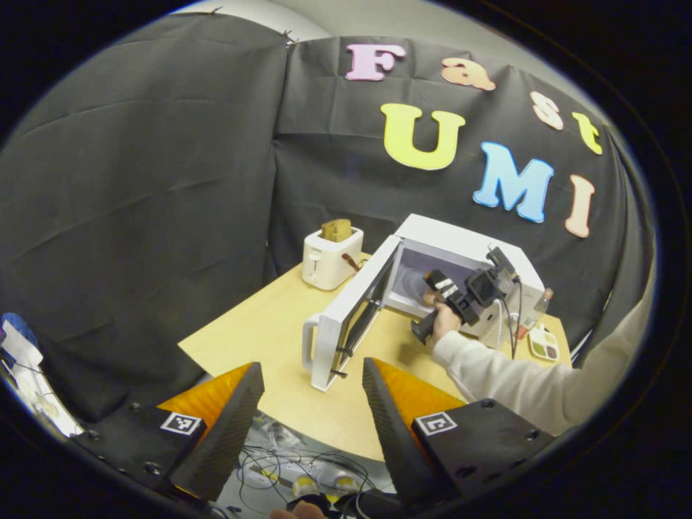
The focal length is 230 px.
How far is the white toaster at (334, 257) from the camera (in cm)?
71.5
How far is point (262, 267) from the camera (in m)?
1.145
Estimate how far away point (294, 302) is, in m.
0.684
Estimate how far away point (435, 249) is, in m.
0.513
